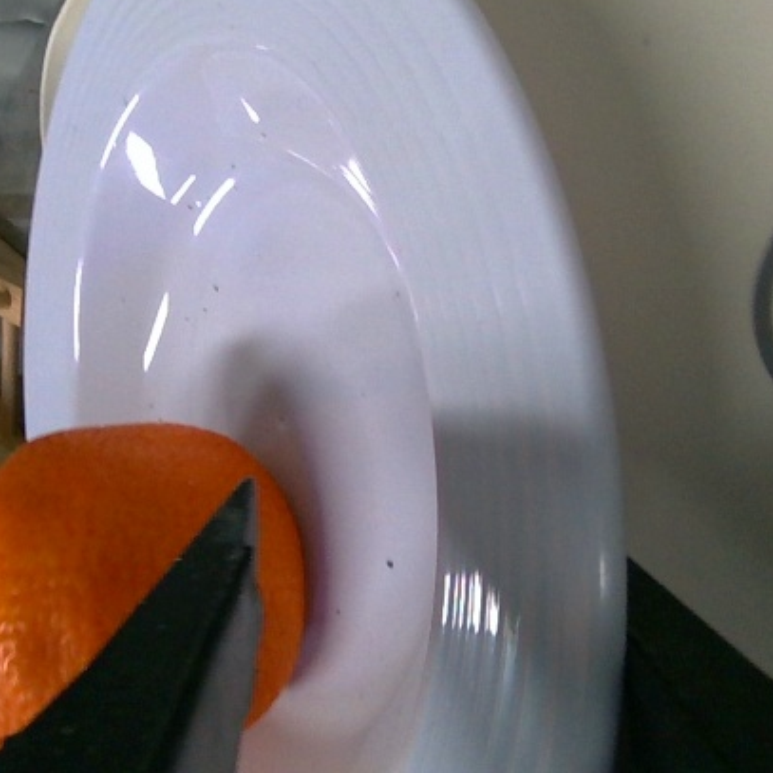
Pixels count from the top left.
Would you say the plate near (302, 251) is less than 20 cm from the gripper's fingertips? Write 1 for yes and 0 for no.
1
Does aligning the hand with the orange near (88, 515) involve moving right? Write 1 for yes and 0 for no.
0
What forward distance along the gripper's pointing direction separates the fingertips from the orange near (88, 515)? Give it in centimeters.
Approx. 3.1 cm.
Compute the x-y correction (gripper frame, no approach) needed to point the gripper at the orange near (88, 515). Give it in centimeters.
5.0 cm to the left, 3.4 cm down.
